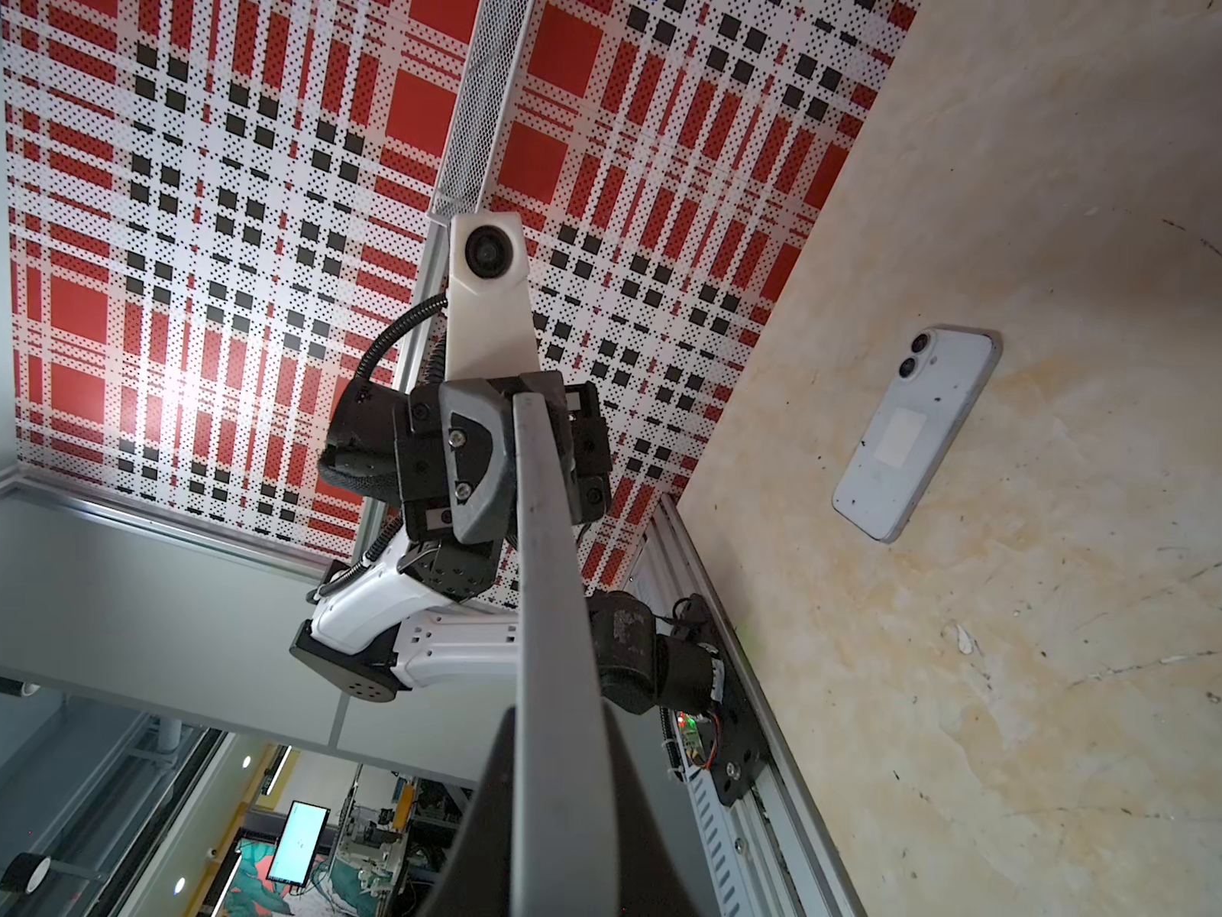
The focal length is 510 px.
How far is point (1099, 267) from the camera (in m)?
0.289
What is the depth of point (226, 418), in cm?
74.2
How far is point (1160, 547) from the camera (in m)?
0.231
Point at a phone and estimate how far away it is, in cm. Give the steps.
Position in the image: (949, 358)
Edge pixels: (878, 406), (950, 444)
Span in pixels = sqrt((950 - 878)**2 + (444 - 406)**2) = 81 px
True span ~ 6.2 cm
Depth = focal length * true span / span in pixels = 510 * 6.2 / 81 = 39.0 cm
